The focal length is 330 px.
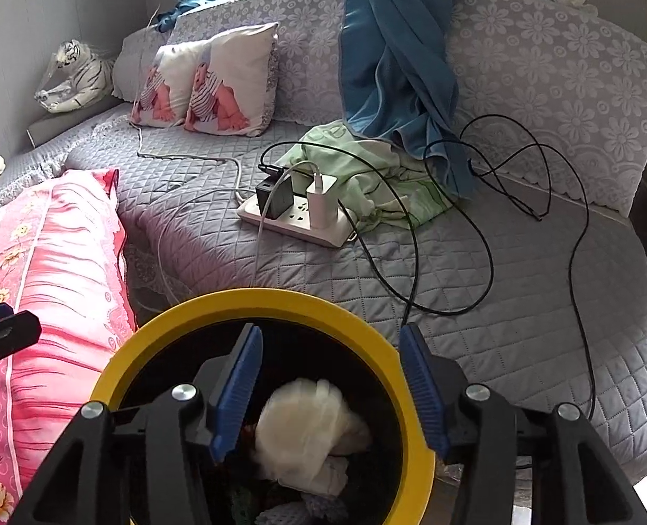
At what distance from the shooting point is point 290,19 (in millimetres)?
855

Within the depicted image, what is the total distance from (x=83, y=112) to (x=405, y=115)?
2098mm

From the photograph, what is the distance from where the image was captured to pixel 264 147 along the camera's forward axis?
0.835m

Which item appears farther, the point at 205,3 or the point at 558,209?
the point at 205,3

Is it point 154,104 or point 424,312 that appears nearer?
point 424,312

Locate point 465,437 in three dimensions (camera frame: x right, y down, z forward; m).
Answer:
(0.033, 0.042, 0.063)

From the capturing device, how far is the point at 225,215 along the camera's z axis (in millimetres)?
567

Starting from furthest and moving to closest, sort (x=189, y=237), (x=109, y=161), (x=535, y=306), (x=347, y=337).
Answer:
(x=109, y=161), (x=189, y=237), (x=535, y=306), (x=347, y=337)

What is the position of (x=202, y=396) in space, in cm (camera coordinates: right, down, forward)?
(-3.3, 3.6, 7.8)

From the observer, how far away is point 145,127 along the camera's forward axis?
3.668 feet

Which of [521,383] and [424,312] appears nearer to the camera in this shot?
[521,383]

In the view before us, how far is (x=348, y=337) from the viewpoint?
25.8cm

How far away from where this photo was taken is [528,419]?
6.8 cm

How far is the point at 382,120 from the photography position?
1.952 feet

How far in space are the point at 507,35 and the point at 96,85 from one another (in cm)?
232.9

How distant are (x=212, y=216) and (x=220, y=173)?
193 millimetres

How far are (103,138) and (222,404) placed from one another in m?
1.488

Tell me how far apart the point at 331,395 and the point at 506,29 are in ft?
2.723

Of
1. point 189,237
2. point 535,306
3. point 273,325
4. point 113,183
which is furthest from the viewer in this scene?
point 113,183

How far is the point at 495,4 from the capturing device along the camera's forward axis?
520 millimetres

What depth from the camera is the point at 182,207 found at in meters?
0.598

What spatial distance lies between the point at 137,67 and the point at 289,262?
183.4 centimetres

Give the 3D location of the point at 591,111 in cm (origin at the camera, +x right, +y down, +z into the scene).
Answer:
(59.0, -32.6, 47.4)
